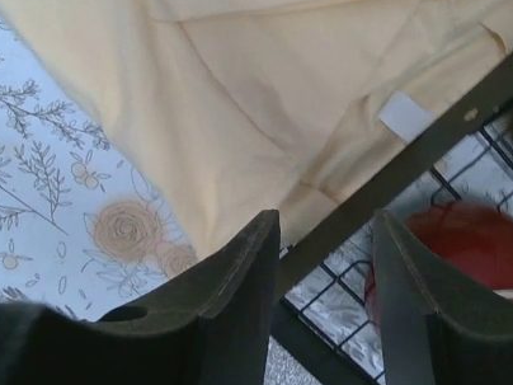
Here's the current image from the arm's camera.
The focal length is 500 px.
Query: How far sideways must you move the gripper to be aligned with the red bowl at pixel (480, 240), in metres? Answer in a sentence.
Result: Compared with the fingertips, the red bowl at pixel (480, 240) sits off to the side by 0.085 m right.
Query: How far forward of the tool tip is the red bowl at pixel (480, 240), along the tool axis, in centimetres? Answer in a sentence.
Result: Projected onto the approach axis, the distance from the fingertips to the red bowl at pixel (480, 240) comes to 6.2 cm.
